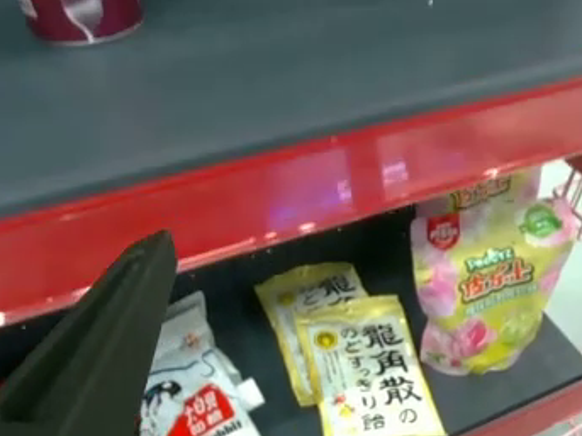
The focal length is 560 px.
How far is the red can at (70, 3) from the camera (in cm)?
30.4
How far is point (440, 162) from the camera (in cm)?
27.3
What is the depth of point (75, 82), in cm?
29.1
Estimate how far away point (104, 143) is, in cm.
24.8
